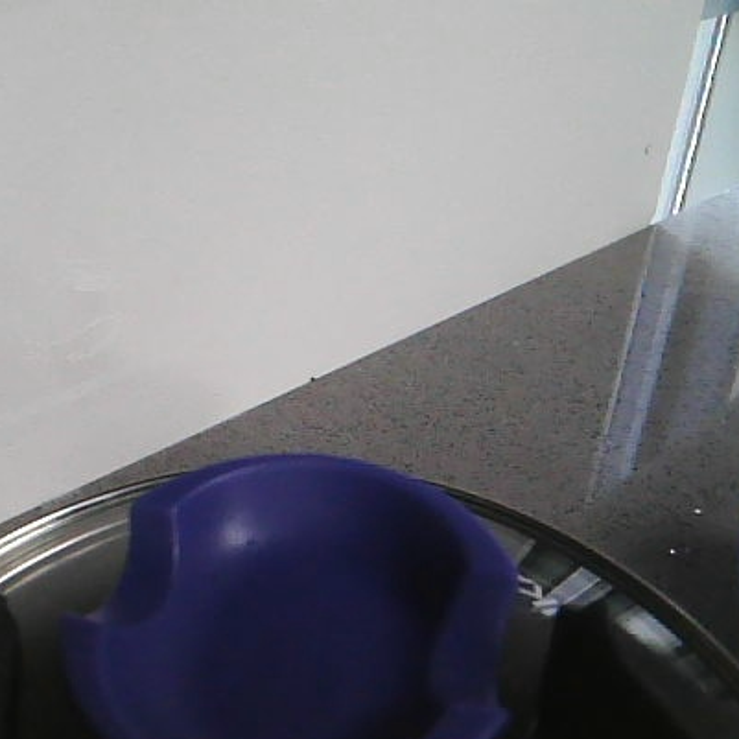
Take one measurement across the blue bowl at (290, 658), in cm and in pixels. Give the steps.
True span ≈ 5.5 cm
Edge pixels: (65, 621), (497, 652)
Apparent span = √((497 - 65)² + (652 - 621)²) = 433 px
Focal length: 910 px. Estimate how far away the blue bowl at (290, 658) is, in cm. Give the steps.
Distance = focal length · true span / apparent span = 910 · 5.5 / 433 = 11.6 cm
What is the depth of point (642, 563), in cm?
39.9
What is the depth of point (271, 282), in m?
0.467
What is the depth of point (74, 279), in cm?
38.7
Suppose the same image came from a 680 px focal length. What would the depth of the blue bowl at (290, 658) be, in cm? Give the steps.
Distance = focal length · true span / apparent span = 680 · 5.5 / 433 = 8.6 cm
